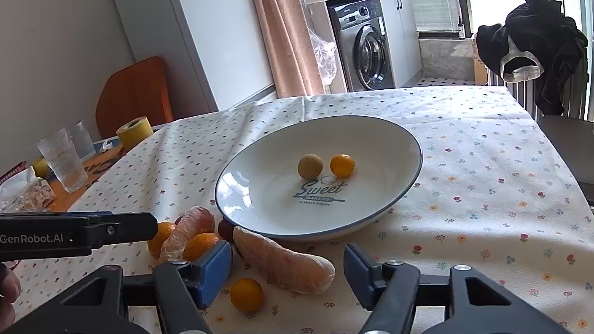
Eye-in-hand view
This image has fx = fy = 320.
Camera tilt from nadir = 60°
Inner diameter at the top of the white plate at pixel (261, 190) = 19.2 cm
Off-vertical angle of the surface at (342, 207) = 88°
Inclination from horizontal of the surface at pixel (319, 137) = 38°
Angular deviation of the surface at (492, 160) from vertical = 90°
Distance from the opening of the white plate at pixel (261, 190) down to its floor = 3.3 cm
